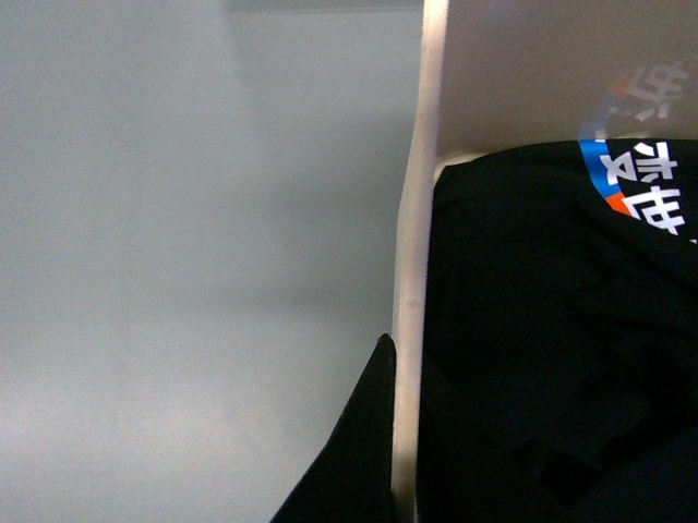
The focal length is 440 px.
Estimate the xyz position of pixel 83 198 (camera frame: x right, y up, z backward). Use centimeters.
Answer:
(-21.2, 5.5, -34.6)

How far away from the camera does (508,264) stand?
0.821ft

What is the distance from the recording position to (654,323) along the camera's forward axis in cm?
23.5

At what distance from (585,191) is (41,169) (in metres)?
0.40

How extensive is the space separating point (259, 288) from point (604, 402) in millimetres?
235

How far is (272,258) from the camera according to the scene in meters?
0.33

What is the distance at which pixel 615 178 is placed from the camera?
24.4cm

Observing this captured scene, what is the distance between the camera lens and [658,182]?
24.2 cm

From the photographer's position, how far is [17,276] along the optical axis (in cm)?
33.5

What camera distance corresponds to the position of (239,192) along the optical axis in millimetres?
344

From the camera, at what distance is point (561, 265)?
249mm

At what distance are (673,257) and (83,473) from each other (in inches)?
15.70

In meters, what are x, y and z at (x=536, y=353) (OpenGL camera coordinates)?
(0.104, -0.048, -0.241)

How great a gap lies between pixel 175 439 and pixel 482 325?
22.7cm

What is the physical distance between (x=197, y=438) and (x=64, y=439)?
96 mm

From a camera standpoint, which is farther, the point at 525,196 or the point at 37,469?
the point at 37,469

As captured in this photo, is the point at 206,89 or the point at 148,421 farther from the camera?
the point at 206,89

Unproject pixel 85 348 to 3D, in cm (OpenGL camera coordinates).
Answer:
(-19.6, -6.0, -32.2)

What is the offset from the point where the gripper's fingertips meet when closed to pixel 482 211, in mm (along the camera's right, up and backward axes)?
(67, 51, -151)

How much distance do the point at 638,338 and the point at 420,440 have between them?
0.728 ft

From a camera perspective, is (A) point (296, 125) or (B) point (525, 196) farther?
(A) point (296, 125)

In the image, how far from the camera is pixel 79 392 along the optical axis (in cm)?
31.5

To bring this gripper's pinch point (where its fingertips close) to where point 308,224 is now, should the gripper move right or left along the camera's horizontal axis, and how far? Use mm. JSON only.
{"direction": "left", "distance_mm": 42}

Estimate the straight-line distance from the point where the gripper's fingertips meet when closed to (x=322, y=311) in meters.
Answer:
0.22

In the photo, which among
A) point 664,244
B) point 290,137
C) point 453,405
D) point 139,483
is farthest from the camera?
point 290,137

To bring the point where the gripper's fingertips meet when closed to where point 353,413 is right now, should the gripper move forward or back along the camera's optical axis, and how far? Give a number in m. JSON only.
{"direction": "back", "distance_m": 0.031}

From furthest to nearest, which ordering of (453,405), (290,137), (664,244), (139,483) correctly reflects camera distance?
1. (290,137)
2. (139,483)
3. (664,244)
4. (453,405)
